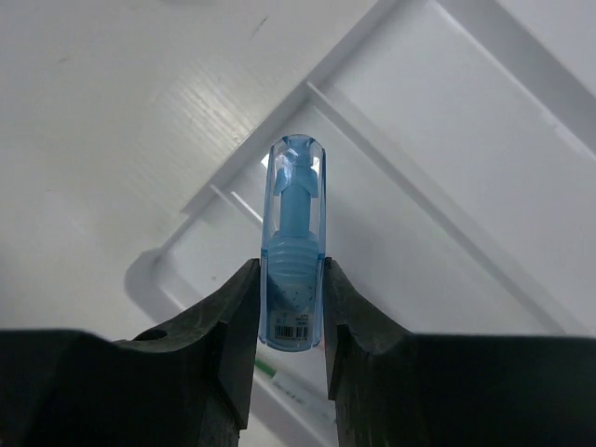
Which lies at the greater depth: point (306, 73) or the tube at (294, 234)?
Point (306, 73).

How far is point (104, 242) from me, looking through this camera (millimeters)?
243 mm.

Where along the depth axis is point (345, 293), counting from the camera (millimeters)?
103 mm.

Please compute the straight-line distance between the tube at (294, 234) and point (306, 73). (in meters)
0.143 m.

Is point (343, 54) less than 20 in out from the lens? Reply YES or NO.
YES.

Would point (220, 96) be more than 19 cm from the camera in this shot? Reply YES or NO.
YES.

